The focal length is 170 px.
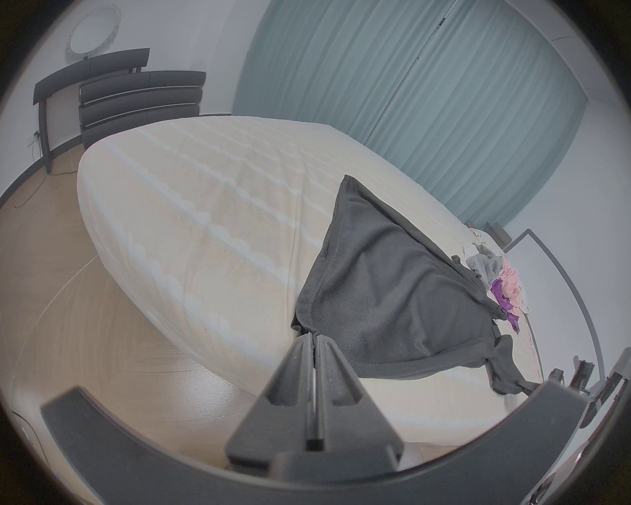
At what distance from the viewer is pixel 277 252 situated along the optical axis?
0.191m

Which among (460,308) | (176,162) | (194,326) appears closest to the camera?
(194,326)

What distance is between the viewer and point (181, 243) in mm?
147

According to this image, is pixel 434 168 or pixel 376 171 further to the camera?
pixel 434 168

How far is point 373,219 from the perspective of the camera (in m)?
0.324

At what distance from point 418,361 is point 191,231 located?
0.290 m

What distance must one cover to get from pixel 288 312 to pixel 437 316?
8.94 inches

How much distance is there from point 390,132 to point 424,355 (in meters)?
1.697

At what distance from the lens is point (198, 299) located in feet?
0.427

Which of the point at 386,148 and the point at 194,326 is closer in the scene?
the point at 194,326

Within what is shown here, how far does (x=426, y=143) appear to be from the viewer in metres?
1.174

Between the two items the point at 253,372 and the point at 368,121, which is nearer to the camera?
the point at 253,372

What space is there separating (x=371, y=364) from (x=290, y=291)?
108mm

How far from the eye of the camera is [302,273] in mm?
188

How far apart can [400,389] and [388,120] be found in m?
1.766

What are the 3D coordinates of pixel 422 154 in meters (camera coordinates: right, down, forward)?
(0.974, -0.880, 1.241)

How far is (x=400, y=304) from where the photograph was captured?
0.206m

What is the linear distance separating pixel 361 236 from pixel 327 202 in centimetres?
9.4

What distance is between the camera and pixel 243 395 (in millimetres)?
375

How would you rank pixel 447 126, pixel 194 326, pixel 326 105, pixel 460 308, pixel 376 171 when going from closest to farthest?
pixel 194 326 → pixel 460 308 → pixel 376 171 → pixel 447 126 → pixel 326 105

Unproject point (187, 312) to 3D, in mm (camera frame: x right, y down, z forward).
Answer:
(-113, 53, 126)

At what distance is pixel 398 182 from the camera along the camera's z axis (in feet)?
2.474

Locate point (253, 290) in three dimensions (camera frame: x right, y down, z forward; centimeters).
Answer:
(-5.6, 3.6, 15.4)
